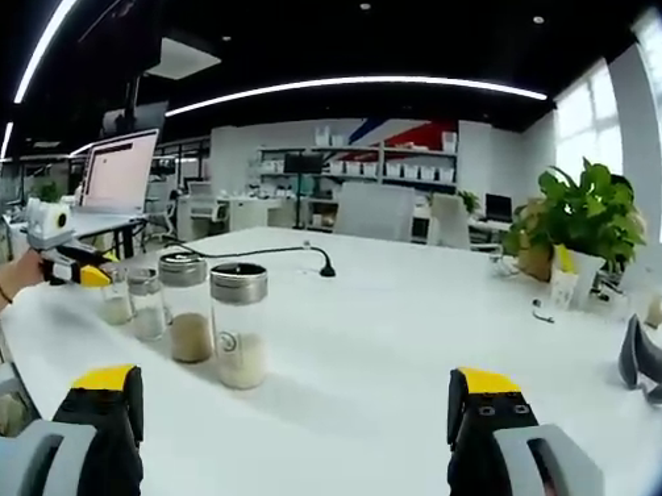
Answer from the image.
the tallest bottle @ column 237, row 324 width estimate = 4.6 cm.
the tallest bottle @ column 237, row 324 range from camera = 24.7 cm.
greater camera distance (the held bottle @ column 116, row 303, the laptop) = The laptop.
